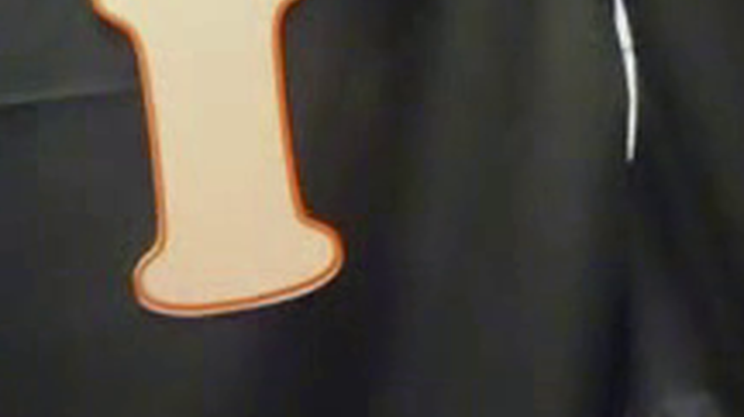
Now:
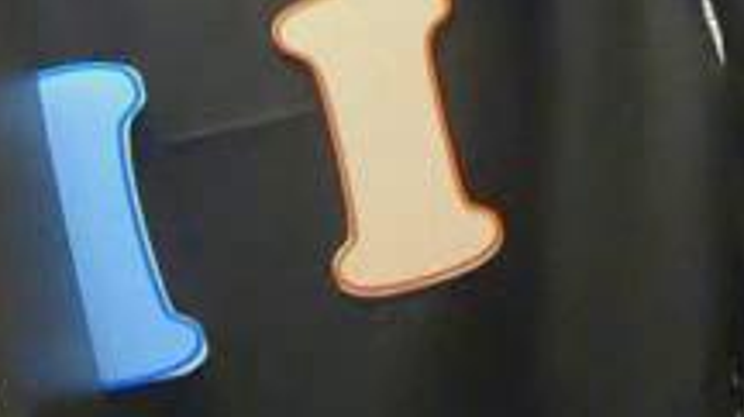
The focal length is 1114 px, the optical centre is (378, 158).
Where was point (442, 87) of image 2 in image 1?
[289, 76]
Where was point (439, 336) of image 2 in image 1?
[253, 366]
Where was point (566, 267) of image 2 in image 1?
[420, 299]
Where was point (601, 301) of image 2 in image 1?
[456, 343]
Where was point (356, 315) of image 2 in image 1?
[154, 334]
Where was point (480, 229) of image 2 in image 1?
[317, 247]
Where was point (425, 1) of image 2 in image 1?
out of view
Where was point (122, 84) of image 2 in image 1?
out of view
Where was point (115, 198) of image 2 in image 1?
out of view
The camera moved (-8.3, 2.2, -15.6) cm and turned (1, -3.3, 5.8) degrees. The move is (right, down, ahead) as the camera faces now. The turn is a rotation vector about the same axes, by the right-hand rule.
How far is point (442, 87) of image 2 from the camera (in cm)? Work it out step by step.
In image 1: (289, 76)
Lens distortion: too large to triangulate
Depth ≈ 100.3 cm
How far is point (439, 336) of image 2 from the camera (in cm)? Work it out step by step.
In image 1: (253, 366)
Lens distortion: too large to triangulate
Depth ≈ 99.8 cm
